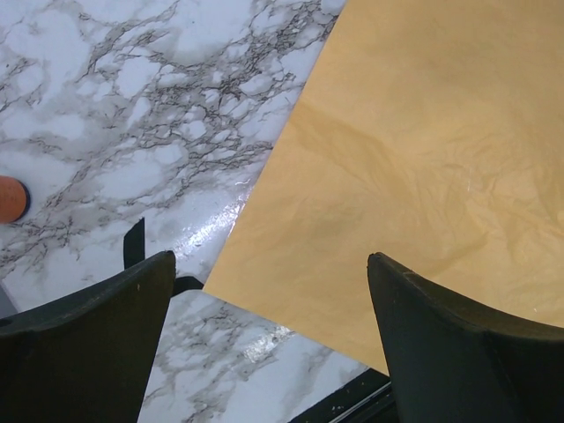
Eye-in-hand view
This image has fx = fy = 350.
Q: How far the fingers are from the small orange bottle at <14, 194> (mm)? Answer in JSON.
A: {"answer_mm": 382}
